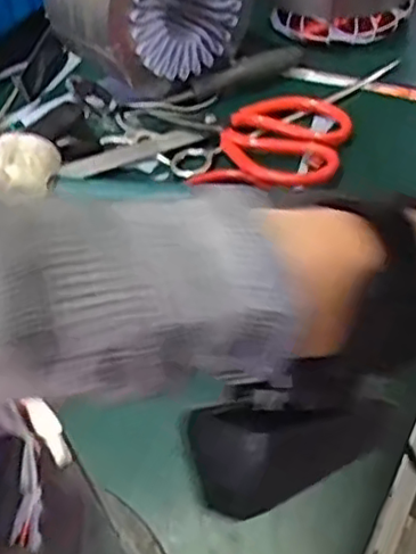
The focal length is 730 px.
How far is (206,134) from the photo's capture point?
0.575 meters

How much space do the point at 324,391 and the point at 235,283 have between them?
0.065 metres

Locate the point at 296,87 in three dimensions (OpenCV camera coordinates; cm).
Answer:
(7.4, -15.8, 60.3)

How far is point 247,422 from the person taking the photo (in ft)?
0.707

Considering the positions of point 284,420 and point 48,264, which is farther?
point 284,420

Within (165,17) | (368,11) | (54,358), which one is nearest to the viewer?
(54,358)

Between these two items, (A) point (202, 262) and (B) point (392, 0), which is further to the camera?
(B) point (392, 0)

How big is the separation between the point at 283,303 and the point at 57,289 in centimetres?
5.0

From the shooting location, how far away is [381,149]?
622 millimetres

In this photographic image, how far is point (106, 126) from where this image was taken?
60.8 centimetres

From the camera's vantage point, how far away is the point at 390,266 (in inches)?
7.51

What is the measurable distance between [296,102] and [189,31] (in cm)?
10.7

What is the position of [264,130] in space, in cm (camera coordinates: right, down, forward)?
(4.4, -11.4, 56.4)

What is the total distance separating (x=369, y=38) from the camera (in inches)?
25.18

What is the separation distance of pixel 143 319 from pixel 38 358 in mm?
23

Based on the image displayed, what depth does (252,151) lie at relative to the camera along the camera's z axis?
0.552 meters

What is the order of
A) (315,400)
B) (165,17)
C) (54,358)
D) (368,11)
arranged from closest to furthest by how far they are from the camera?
(54,358) < (315,400) < (165,17) < (368,11)

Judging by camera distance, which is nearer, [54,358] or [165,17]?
[54,358]

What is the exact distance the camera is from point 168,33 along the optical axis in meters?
0.582

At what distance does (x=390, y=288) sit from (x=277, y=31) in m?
0.528

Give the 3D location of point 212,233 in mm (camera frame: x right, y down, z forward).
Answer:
(1, -10, 169)

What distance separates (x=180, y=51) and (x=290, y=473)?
448 millimetres

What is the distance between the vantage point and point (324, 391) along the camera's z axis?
21.4cm
